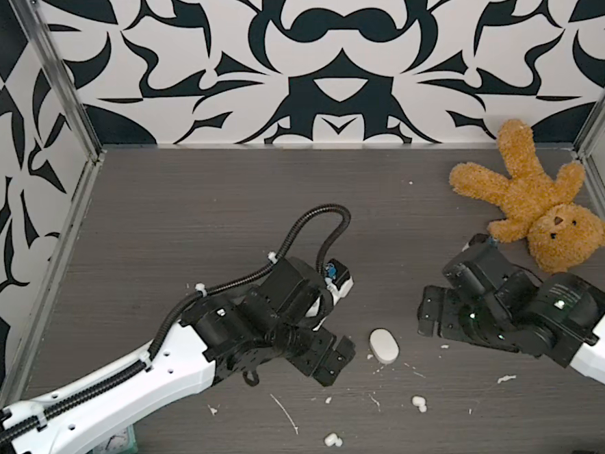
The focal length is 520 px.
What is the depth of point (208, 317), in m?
0.548
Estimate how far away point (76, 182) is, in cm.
123.7
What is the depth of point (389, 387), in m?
0.886
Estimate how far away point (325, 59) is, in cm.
110.8
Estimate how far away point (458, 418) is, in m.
0.856
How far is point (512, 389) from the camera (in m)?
0.884
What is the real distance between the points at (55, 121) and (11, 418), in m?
0.858
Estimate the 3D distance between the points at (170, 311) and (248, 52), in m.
0.701
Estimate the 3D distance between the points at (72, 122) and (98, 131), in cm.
6.8
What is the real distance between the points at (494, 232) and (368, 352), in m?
0.365
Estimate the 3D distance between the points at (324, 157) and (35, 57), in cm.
64.7
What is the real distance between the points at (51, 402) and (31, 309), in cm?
67.9
